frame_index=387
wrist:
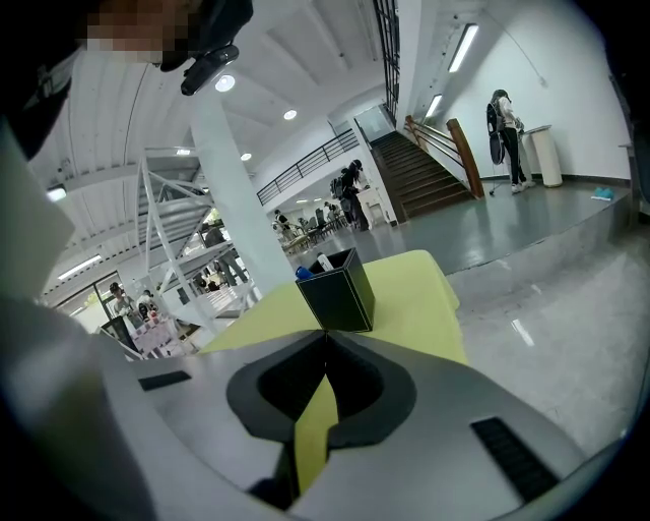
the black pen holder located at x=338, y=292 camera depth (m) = 0.22
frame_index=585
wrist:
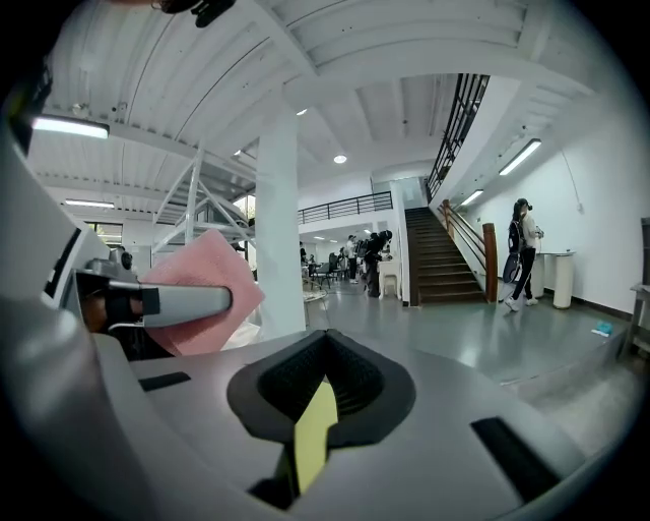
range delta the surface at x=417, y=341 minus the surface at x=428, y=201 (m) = -3.89
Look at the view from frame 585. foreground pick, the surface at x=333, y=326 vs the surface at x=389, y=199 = surface at x=333, y=326
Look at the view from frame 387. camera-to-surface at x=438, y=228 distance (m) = 1.52
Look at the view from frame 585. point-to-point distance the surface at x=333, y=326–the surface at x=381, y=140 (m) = 7.08
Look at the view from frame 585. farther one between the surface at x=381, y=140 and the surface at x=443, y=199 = surface at x=381, y=140
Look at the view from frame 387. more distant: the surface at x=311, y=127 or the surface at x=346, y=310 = surface at x=311, y=127
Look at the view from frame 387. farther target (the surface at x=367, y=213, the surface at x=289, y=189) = surface at x=289, y=189
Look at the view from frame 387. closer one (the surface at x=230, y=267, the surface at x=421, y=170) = surface at x=421, y=170
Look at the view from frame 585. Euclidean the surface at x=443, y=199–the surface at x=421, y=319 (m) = 3.63
